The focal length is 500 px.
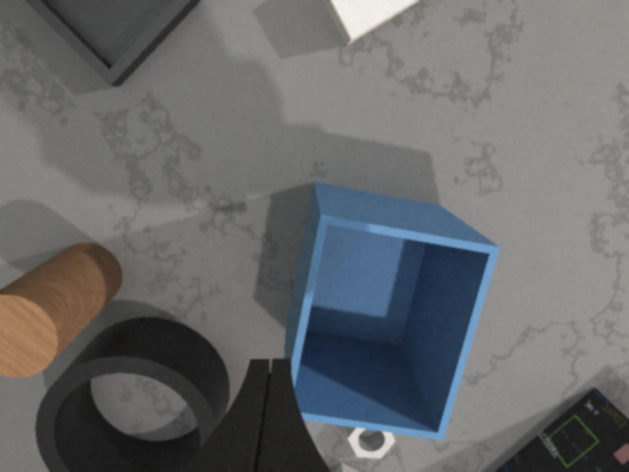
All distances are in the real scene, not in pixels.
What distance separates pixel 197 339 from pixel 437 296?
0.462 ft

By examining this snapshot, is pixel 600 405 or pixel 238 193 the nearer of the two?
pixel 238 193

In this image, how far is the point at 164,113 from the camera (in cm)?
26.7

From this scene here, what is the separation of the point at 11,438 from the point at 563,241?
36.0cm

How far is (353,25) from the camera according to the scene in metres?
0.24

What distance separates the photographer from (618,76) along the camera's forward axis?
270mm

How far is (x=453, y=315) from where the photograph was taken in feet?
0.74

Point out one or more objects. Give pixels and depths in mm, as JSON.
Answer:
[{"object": "bin", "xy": [383, 311], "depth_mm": 297}, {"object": "nut", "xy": [369, 444], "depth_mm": 316}, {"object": "cylinder", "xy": [54, 306], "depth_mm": 215}]

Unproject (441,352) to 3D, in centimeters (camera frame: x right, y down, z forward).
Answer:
(6.0, 5.5, 23.4)

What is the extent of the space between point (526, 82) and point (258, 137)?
14.8 cm

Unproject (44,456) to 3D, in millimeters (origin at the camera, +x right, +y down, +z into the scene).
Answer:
(-143, 117, 263)

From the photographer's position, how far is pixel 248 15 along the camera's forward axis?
256 mm

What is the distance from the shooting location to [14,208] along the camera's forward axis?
0.28 meters

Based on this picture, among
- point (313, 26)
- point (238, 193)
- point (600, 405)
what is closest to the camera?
point (313, 26)

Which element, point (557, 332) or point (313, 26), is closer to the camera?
point (313, 26)

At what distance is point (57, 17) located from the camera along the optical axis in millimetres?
241

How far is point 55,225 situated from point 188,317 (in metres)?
0.09

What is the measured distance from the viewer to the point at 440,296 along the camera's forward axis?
249 mm
